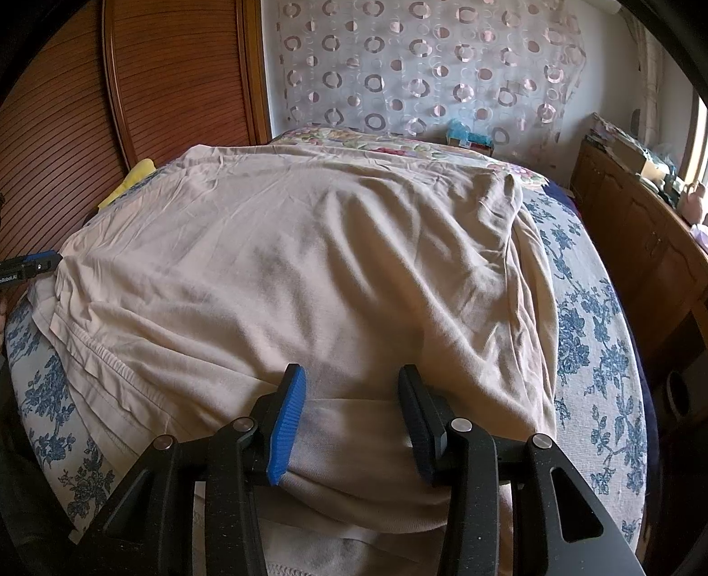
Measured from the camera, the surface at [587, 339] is 17.3 centimeters away.
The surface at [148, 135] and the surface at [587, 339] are 121.4 centimeters apart.
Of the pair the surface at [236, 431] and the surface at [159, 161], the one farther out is the surface at [159, 161].
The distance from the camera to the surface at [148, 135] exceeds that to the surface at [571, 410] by 55.7 centimeters.
